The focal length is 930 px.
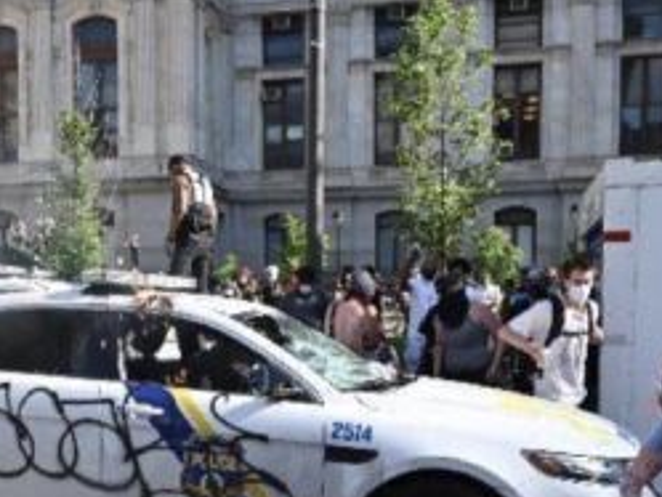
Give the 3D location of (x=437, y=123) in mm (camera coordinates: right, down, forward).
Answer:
(2001, -2480, 19110)

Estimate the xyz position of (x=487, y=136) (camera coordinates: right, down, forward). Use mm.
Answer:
(2946, -2174, 18904)

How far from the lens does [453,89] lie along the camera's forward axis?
1870cm

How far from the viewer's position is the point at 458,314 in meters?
9.55

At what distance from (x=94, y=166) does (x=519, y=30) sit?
47.1 feet

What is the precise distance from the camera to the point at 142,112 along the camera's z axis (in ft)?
92.4

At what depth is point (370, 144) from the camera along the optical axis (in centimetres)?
3172

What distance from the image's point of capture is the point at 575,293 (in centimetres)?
902

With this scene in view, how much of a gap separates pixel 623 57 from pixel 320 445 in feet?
92.1

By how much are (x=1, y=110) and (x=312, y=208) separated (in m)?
21.7

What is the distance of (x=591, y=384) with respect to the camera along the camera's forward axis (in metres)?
11.7

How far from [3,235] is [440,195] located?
600 inches

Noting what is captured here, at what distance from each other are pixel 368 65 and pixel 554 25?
19.3 ft

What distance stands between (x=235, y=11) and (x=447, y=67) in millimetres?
15768

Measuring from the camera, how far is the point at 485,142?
19.6 m

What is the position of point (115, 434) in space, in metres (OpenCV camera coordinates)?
(-1.23, 1.05, 5.12)

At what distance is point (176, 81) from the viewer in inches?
1096

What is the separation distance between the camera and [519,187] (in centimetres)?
3100
